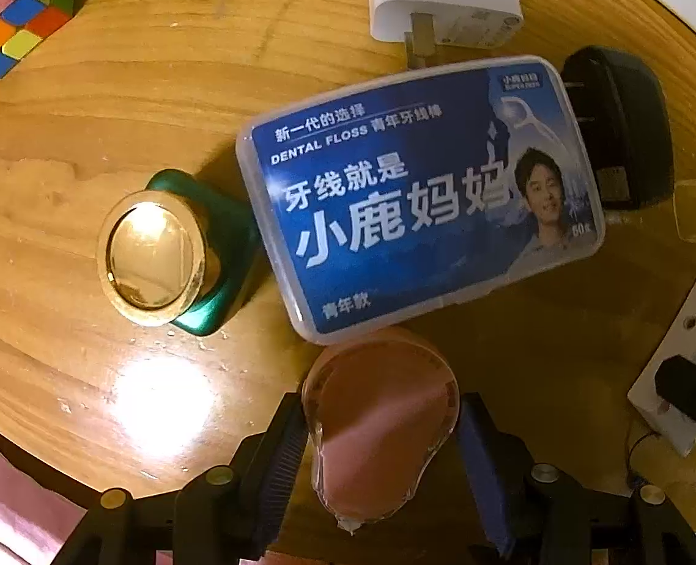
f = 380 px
Quick check: how far is the pink teardrop-shaped case located at (384, 411) from the blue dental floss box located at (414, 191)? Tell me briefly. Answer: 0.063 m
From where this photo was taken, how far away is the round wooden table located at (182, 51)? Answer in a sentence. Answer: I'd estimate 0.101 m.
Distance from the spot at (629, 449) to the round wooden table located at (182, 51)? Answer in a sentence. Answer: It comes to 0.243 m.
How far is the spot at (248, 438) to the spot at (606, 445)? Tell me briefly. Answer: Straight line: 0.144 m.
Which sits further from the lens, the pink teardrop-shaped case located at (384, 411) or the blue dental floss box located at (414, 191)? Answer in a sentence. Answer: I think the pink teardrop-shaped case.
Please estimate how far the spot at (503, 129) lies from the spot at (243, 184). Answer in a sentence. Answer: That's roughly 0.074 m.
What's the camera's distance to the spot at (606, 445)? Answer in a sentence. Answer: It's roughly 0.123 m from the lens.
